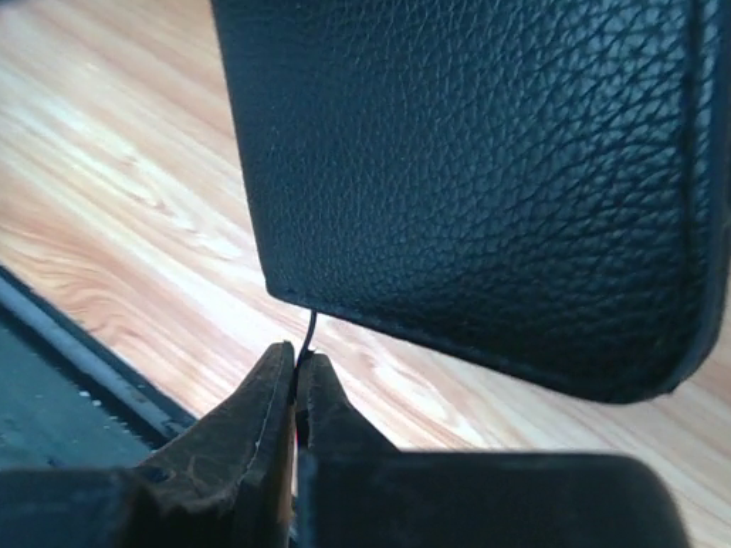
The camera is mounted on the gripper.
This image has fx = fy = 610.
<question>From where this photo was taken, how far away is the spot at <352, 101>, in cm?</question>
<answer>11.9 cm</answer>
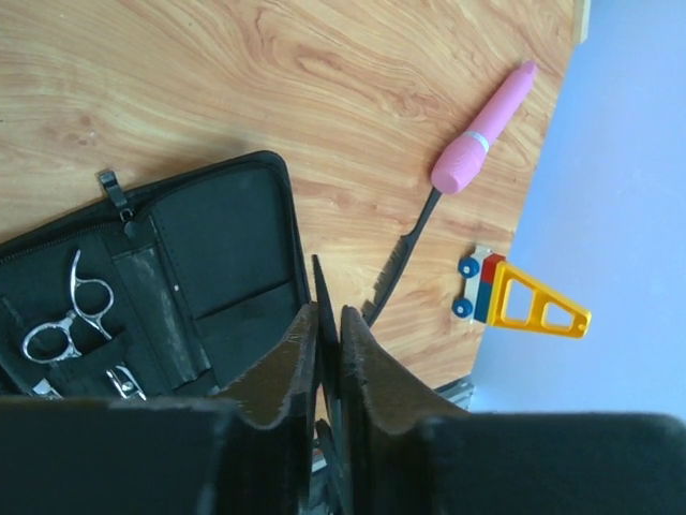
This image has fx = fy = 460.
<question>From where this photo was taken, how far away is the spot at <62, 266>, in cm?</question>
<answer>24.6 cm</answer>
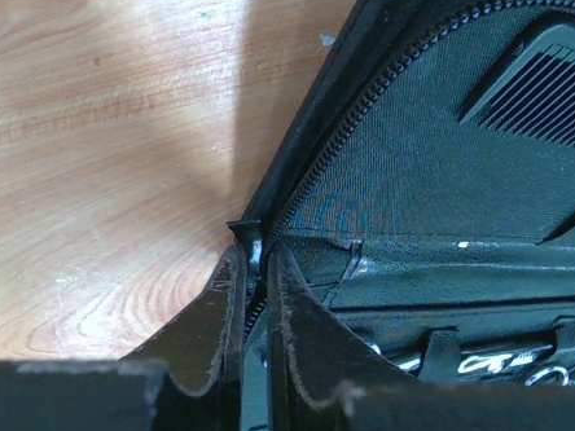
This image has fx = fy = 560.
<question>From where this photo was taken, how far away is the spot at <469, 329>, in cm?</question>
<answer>20.7 cm</answer>
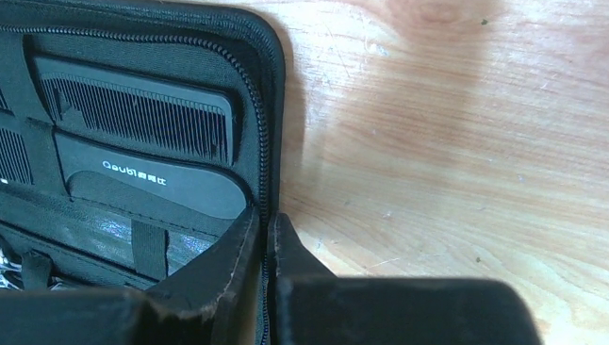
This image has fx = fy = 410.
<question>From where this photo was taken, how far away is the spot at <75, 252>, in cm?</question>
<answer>20.2 cm</answer>
